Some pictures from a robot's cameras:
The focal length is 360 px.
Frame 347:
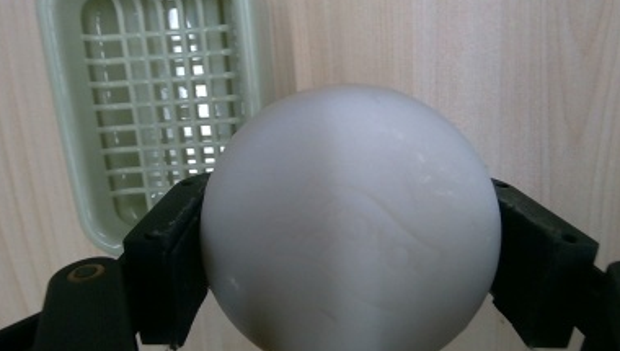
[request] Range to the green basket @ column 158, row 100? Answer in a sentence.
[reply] The green basket @ column 158, row 100 sits 157 millimetres from the camera.
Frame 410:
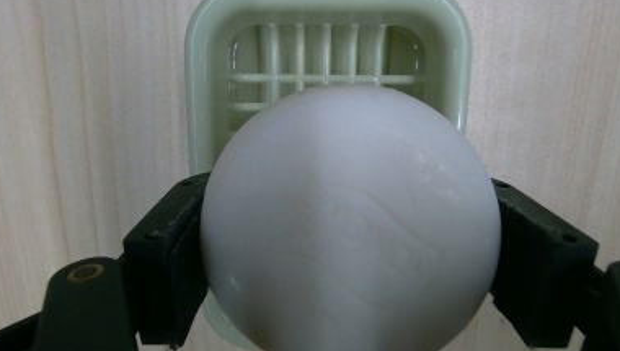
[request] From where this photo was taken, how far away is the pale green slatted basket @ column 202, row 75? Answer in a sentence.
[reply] The depth of the pale green slatted basket @ column 202, row 75 is 107 millimetres.
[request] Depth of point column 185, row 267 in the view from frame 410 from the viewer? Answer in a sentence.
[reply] From the lens, point column 185, row 267 in the view from frame 410 is about 72 millimetres away.
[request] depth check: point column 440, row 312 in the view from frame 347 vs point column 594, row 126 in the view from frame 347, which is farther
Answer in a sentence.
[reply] Between point column 440, row 312 in the view from frame 347 and point column 594, row 126 in the view from frame 347, the object deeper in the scene is point column 594, row 126 in the view from frame 347.
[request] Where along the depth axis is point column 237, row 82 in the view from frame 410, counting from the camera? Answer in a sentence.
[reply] Relative to the camera, point column 237, row 82 in the view from frame 410 sits at a depth of 120 millimetres.
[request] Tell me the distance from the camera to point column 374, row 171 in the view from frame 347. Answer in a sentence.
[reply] Relative to the camera, point column 374, row 171 in the view from frame 347 sits at a depth of 65 millimetres.
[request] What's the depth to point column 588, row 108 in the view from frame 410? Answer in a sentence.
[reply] The picture puts point column 588, row 108 in the view from frame 410 at a depth of 137 millimetres.
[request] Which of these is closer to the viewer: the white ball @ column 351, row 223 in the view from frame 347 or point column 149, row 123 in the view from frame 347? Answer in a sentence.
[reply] In the comparison between the white ball @ column 351, row 223 in the view from frame 347 and point column 149, row 123 in the view from frame 347, the closer to the camera is the white ball @ column 351, row 223 in the view from frame 347.
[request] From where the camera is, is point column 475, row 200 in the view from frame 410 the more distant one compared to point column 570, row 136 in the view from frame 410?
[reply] no
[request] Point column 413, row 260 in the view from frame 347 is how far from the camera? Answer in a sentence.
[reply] The camera's distance to point column 413, row 260 in the view from frame 347 comes out to 67 millimetres.
